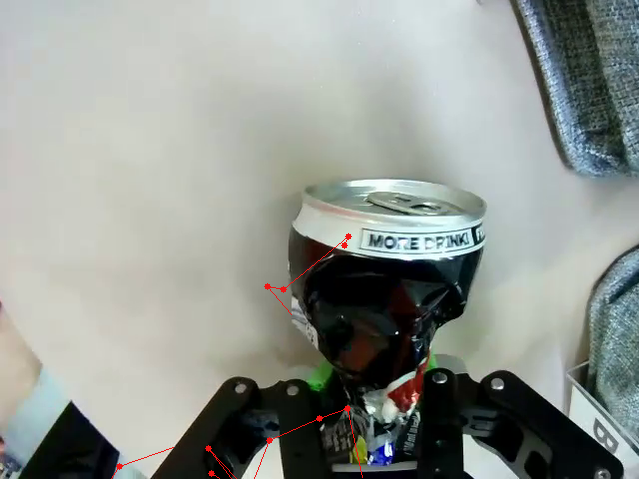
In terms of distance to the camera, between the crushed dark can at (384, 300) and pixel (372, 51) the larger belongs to pixel (372, 51).
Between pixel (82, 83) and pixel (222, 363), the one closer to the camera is pixel (82, 83).
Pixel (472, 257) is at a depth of 8.7 centimetres.
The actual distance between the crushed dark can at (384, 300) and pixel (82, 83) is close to 14.1 centimetres.
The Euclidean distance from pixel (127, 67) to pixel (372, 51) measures 9.1 centimetres.
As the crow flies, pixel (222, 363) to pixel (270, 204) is 8.5 centimetres.
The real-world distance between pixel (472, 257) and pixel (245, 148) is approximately 8.5 centimetres.
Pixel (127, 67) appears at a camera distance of 11.4 centimetres.
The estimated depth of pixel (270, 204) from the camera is 13.4 centimetres.
